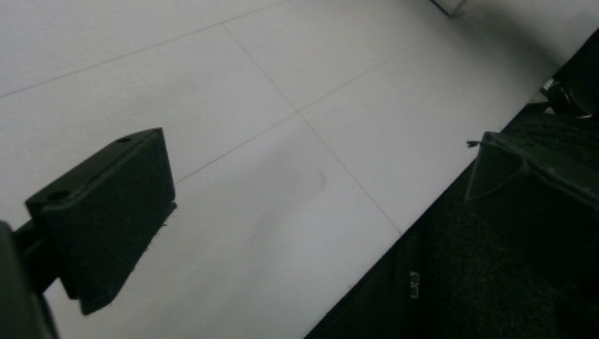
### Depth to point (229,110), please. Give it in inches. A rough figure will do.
8 in

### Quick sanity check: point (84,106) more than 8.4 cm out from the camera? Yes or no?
Yes

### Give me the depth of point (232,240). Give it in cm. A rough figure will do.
17 cm

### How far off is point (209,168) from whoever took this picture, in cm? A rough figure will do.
18 cm

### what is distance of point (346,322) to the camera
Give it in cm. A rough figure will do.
17 cm

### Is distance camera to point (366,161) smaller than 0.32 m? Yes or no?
Yes

